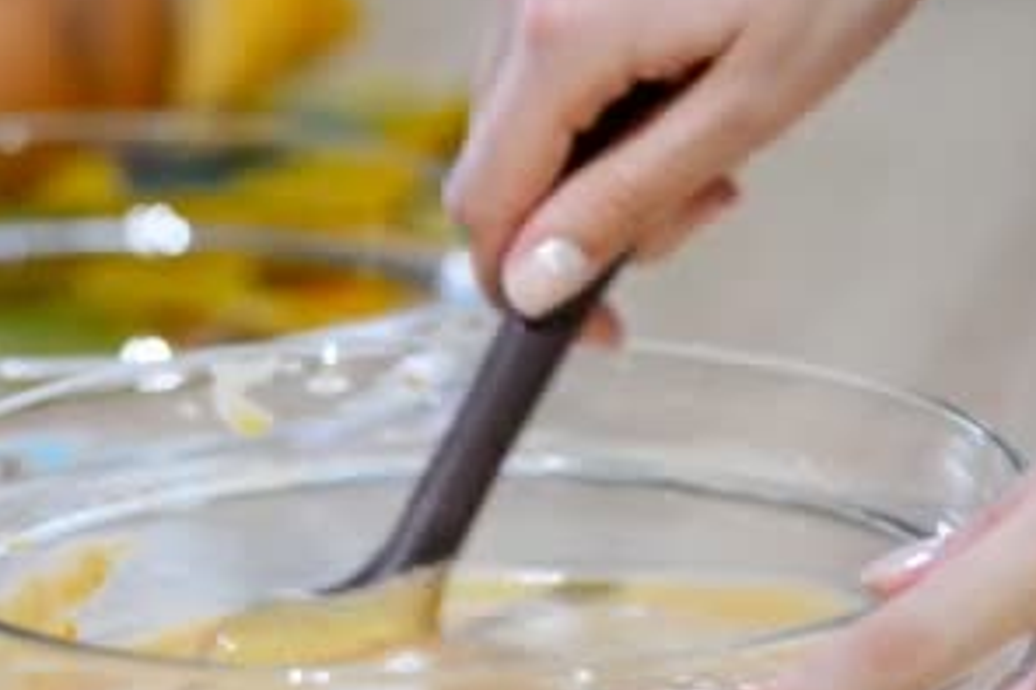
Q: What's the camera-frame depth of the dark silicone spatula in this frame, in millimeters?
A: 1021 millimetres
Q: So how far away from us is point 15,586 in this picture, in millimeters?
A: 1018 millimetres
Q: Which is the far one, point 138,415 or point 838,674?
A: point 138,415
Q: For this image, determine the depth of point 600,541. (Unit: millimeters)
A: 1080 millimetres
